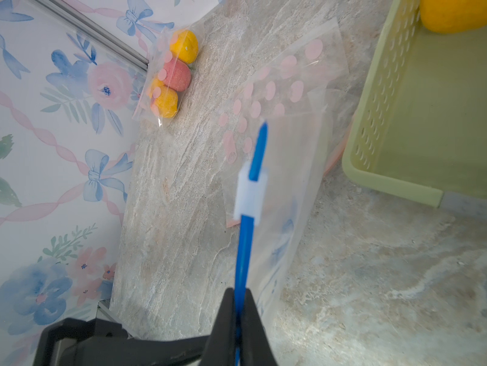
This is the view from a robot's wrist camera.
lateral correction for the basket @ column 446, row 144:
right
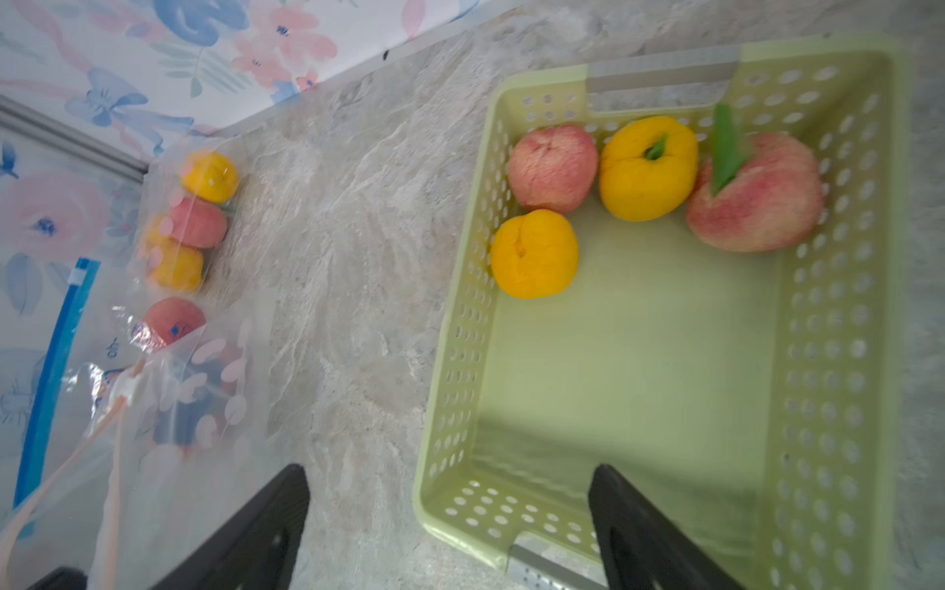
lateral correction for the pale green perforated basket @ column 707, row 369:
right
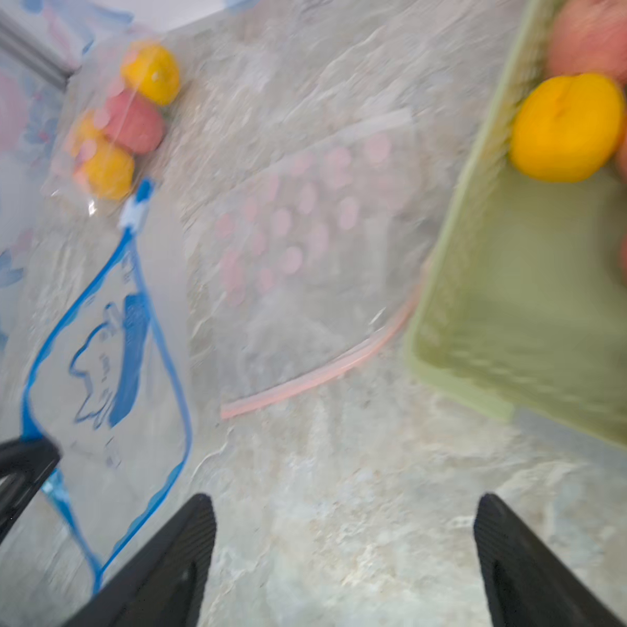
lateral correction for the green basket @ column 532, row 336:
right
